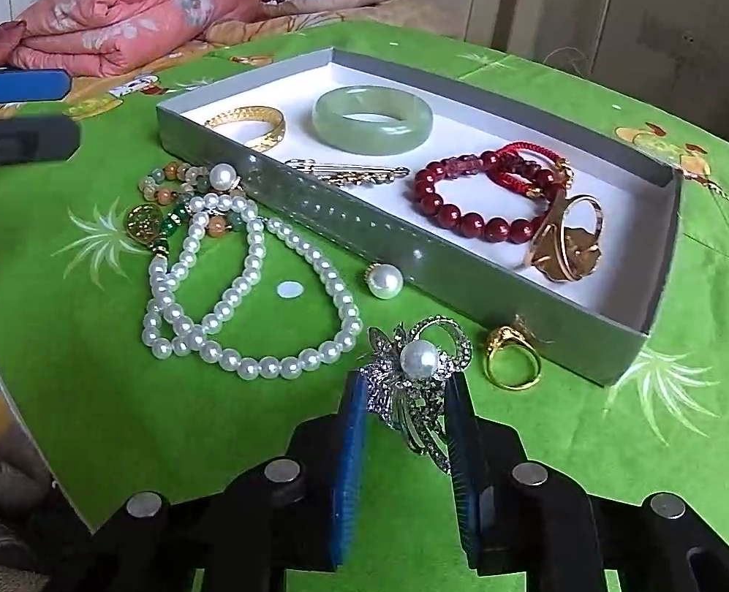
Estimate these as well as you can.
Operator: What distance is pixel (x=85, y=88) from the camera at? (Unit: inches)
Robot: 32 in
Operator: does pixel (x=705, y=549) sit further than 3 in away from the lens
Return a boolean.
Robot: false
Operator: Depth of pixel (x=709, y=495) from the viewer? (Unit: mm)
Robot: 110 mm
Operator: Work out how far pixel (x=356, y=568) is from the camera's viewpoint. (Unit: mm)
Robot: 102 mm
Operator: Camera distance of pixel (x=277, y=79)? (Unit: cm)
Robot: 30 cm
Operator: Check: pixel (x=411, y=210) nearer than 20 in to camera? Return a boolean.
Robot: true
